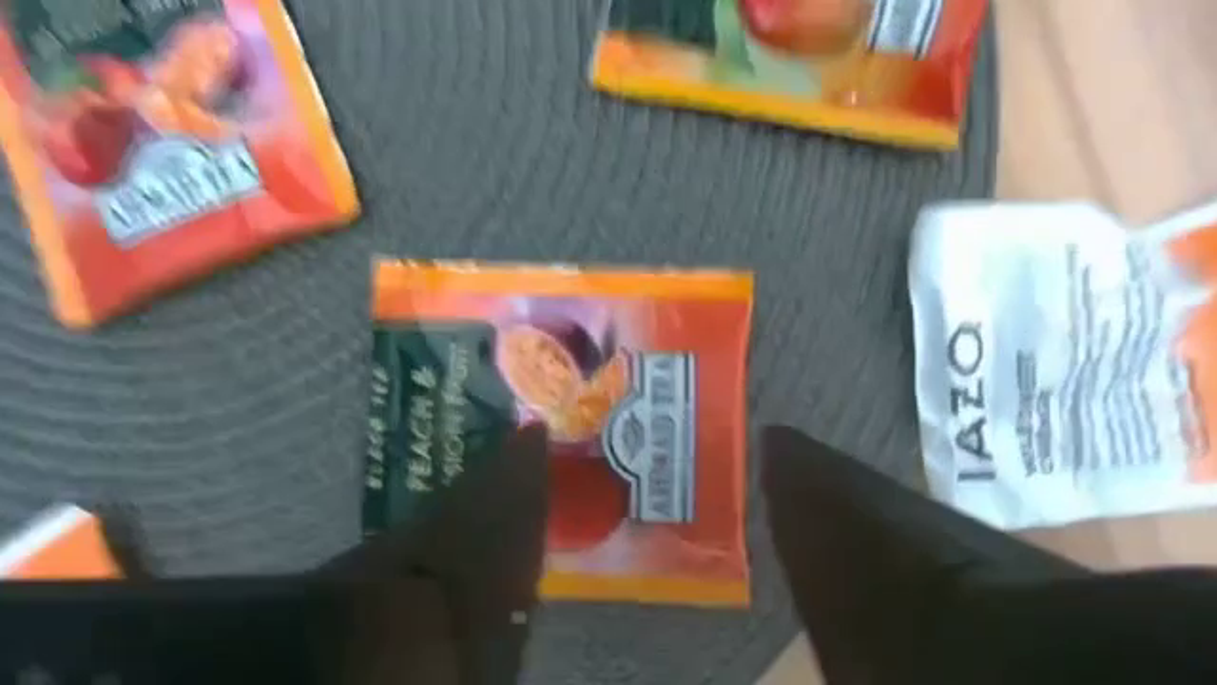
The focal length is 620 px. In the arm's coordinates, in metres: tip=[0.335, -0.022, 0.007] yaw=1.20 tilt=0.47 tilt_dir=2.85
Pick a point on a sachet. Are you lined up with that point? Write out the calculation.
Sachet: pixel (561, 429)
Spot straight below the gripper: (660, 448)
Error right in the picture ≈ -0.019 m
Error up in the picture ≈ 0.004 m
Picture right, in the arm's axes = (cos(yaw), sin(yaw)) = (cos(1.20), sin(1.20)) = (0.362, 0.932)
Picture up, in the arm's axes = (-sin(yaw), cos(yaw)) = (-0.932, 0.362)
Move = error right * picture right + error up * picture up = -0.019 * (0.362, 0.932) + 0.004 * (-0.932, 0.362) = (-0.011, -0.016) m
Goal = tip + move = (0.335, -0.022) + (-0.011, -0.016) = (0.324, -0.038) m
Distance to move = sqrt((-0.011)^2 + (-0.016)^2) = 0.019 m
Lined up (within 0.02 m)? 0.019 < 0.02, so yes
